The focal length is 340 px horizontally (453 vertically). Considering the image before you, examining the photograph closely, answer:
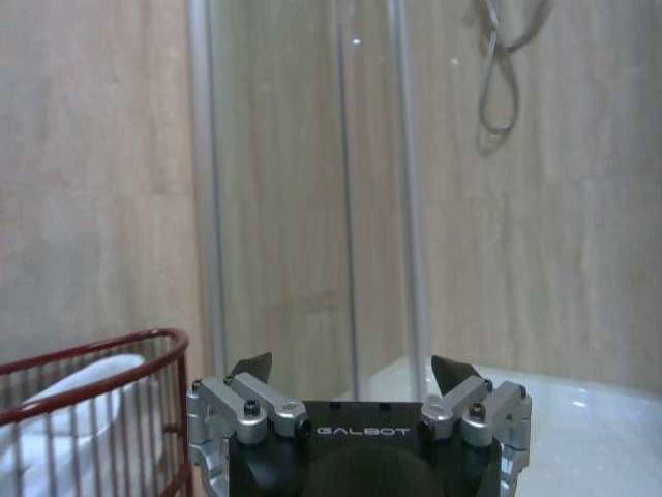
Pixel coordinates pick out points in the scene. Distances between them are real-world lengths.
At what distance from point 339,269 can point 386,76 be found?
65.2 cm

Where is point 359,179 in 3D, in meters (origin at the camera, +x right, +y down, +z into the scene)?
(0.081, -0.190, 1.143)

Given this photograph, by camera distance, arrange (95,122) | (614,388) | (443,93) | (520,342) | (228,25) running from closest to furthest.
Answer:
1. (95,122)
2. (228,25)
3. (614,388)
4. (520,342)
5. (443,93)

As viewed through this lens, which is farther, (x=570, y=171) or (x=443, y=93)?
(x=443, y=93)

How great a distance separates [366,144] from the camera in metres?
1.204

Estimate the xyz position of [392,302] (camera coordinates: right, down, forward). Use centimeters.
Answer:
(21.9, 14.0, 129.6)

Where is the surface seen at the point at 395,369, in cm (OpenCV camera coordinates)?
(22.3, 31.9, 125.0)

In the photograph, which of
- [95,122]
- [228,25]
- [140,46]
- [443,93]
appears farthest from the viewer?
[443,93]

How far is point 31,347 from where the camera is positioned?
517 mm

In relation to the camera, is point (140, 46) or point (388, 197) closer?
point (140, 46)

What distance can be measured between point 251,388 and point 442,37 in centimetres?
133.7

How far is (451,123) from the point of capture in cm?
122.6

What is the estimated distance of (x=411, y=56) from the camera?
1.311 m

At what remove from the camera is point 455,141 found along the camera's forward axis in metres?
1.220

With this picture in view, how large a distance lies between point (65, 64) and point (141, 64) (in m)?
0.122

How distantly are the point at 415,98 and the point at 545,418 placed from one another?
92.7 centimetres

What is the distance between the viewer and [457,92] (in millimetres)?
1211

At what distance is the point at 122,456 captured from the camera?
1.367 ft

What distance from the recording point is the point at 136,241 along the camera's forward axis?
2.072ft

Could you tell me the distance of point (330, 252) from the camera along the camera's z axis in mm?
1027

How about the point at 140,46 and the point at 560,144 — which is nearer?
the point at 140,46

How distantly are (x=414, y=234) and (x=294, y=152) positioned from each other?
59.2cm

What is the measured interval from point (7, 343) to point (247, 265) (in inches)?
16.12
